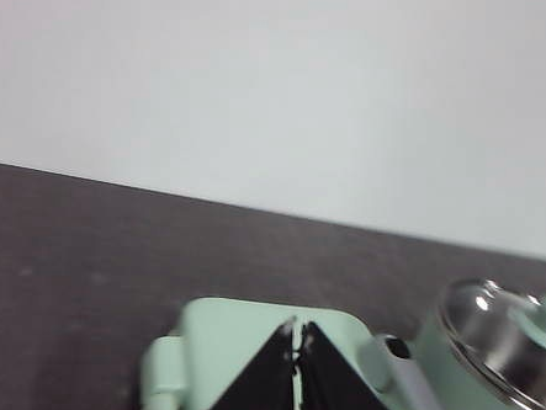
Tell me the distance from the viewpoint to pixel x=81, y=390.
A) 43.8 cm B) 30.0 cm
A
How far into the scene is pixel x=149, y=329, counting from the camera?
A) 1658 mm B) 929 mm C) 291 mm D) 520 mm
D
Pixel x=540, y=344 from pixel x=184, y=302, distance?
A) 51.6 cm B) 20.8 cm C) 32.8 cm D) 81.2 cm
C
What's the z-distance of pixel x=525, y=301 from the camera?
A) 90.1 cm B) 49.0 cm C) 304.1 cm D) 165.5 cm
B
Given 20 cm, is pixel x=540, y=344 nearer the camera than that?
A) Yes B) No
B
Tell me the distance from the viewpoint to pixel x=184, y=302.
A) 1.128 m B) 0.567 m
B
